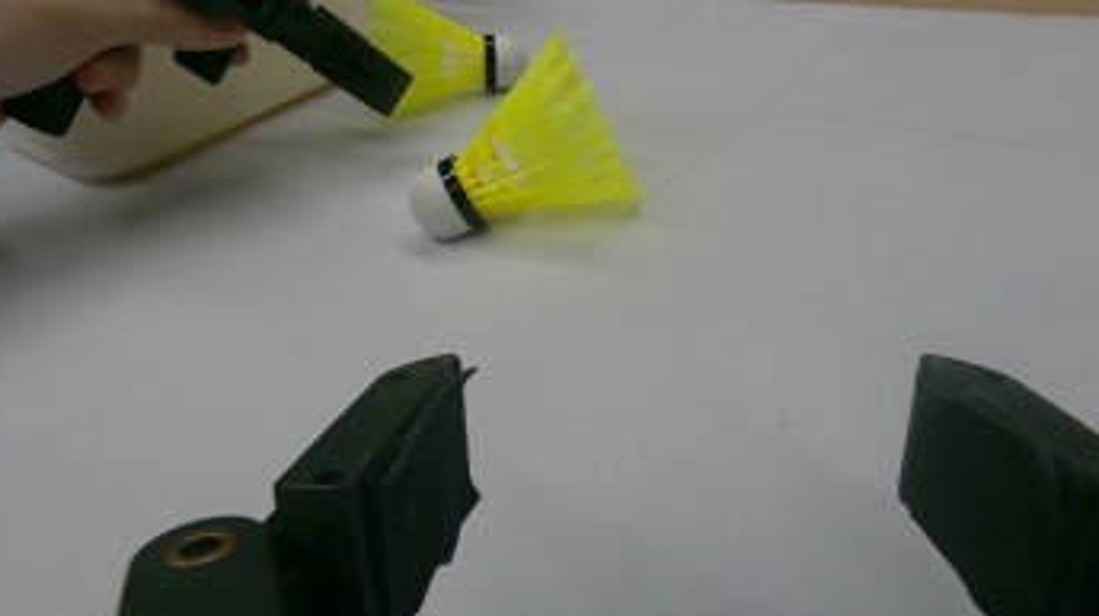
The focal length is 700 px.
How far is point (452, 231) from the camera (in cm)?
25.5
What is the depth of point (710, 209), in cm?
25.6
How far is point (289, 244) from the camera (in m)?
0.279
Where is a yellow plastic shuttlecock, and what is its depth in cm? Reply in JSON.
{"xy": [541, 161], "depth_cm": 24.4}
